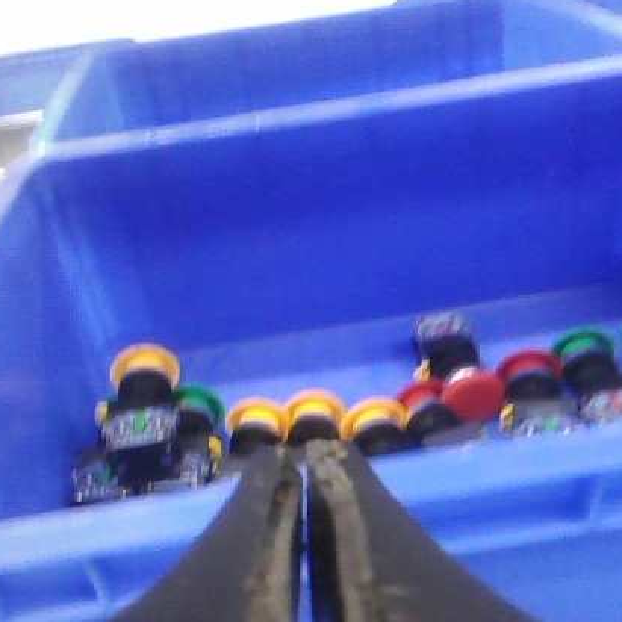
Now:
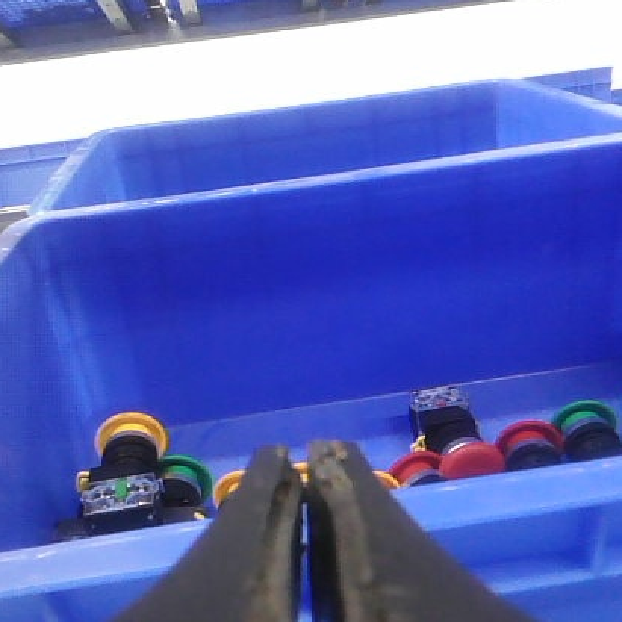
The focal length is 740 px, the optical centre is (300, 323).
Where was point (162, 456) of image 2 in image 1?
[176, 387]
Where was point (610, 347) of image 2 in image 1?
[611, 271]
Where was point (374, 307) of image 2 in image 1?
[379, 237]
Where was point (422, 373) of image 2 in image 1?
[427, 297]
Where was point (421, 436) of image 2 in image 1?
[424, 363]
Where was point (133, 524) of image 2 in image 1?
[154, 460]
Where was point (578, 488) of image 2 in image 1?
[577, 451]
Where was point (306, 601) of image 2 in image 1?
hidden
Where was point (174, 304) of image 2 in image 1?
[181, 237]
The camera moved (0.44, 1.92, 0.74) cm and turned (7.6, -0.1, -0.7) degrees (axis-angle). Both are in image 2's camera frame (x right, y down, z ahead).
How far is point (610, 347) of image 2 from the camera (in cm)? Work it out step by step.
Match in image 1: (611, 271)
Lens distortion: small
Corrected for the turn = (611, 271) rotated by (-7.6, 0.1, 0.7) degrees = (612, 373)
Parallax in y = 373 - 347 = 26 px
Pixels from centre = 373 - 323 = 50 px
Depth = (focal length * move down - pixels from centre * move ahead) / parallax = (740 * 1.92 - 50 * 0.74) / 26 = (1420.8 - 37) / 26 = 1383.8 / 26 = 53.2 cm
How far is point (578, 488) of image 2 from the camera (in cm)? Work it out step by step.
Match in image 1: (577, 451)
Lens distortion: small
Corrected for the turn = (577, 451) rotated by (-7.6, 0.1, 0.7) degrees = (585, 559)
Parallax in y = 559 - 488 = 71 px
Pixels from centre = 559 - 323 = 236 px
Depth = (focal length * move down - pixels from centre * move ahead) / parallax = (740 * 1.92 - 236 * 0.74) / 71 = (1420.8 - 174.64) / 71 = 1246.16 / 71 = 17.6 cm
